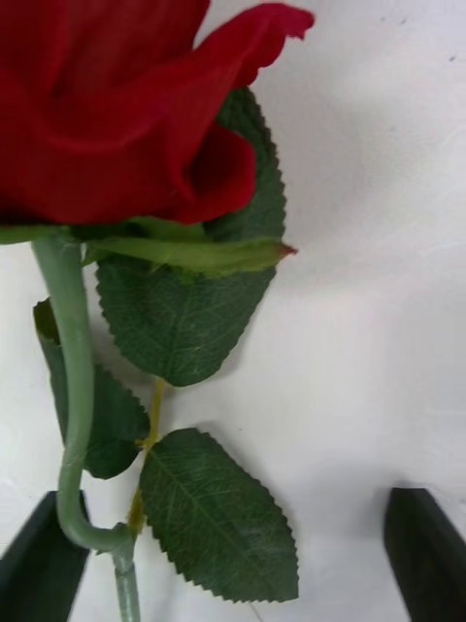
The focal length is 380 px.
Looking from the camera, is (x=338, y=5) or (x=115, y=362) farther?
(x=115, y=362)

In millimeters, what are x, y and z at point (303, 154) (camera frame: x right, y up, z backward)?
(18, 38, -90)

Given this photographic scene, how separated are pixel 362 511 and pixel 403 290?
0.06 m

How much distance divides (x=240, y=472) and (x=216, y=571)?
2.6 centimetres

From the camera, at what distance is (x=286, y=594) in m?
0.11

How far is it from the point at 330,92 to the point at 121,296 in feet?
0.22

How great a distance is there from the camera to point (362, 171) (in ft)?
0.29

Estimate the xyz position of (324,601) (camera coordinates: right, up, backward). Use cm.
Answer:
(2.9, -8.7, -11.3)

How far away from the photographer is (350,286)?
9.4cm

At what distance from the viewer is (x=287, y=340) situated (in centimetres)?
10.0

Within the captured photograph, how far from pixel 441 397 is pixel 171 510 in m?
0.07

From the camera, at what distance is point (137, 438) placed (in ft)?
0.34

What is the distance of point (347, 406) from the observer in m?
0.10

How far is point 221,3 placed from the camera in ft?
0.29

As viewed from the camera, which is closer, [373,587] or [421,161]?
[421,161]

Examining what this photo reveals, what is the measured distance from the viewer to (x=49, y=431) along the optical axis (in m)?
0.12

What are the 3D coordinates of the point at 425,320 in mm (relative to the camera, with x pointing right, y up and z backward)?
(48, -2, -92)

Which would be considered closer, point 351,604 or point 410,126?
point 410,126

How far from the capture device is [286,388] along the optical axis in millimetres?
102

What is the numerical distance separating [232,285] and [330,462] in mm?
56
